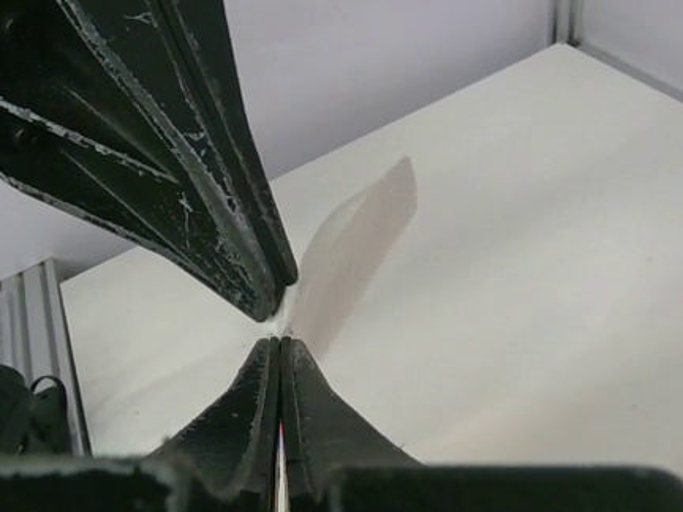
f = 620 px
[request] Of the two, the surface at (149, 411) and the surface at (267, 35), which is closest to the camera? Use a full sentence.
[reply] Of the surface at (149, 411) and the surface at (267, 35), the camera is closer to the surface at (149, 411).
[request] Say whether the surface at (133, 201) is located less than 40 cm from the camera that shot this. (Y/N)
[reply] Y
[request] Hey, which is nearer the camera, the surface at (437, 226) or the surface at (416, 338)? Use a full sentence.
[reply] In the depth comparison of the surface at (437, 226) and the surface at (416, 338), the closer one is the surface at (416, 338).
